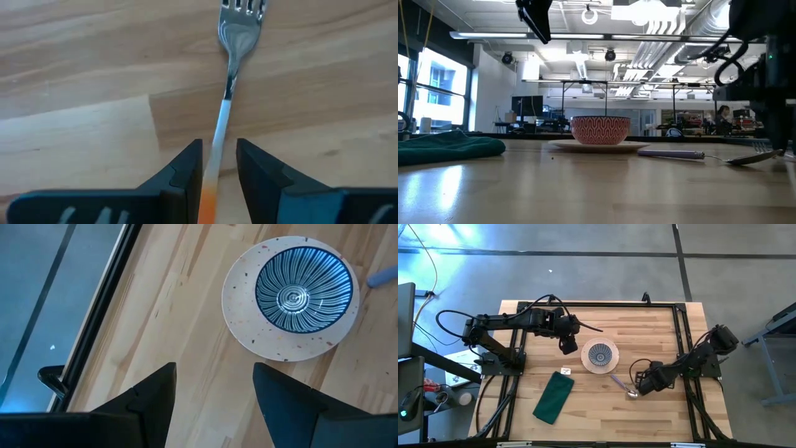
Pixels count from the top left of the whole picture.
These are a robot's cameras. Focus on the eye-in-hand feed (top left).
the spot at (x=234, y=197) observed depth = 12.6 centimetres
the orange-handled fork at (x=231, y=62) z-depth = 10.8 centimetres
the orange-handled fork at (x=231, y=62) → the spot at (x=234, y=197) length = 8.2 centimetres
